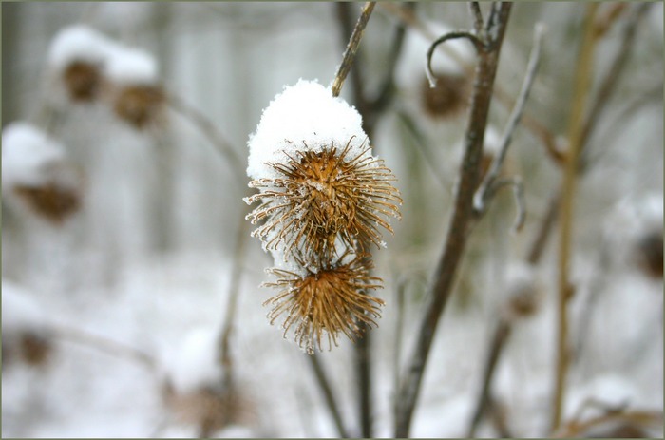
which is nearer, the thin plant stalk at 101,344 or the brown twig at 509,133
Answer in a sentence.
Of the brown twig at 509,133 and the thin plant stalk at 101,344, the one nearer the lens is the brown twig.
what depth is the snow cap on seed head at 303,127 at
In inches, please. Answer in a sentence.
The snow cap on seed head at 303,127 is at a depth of 5.8 inches.
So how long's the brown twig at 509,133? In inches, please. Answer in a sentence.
Tip to tip, the brown twig at 509,133 measures about 1.7 inches.
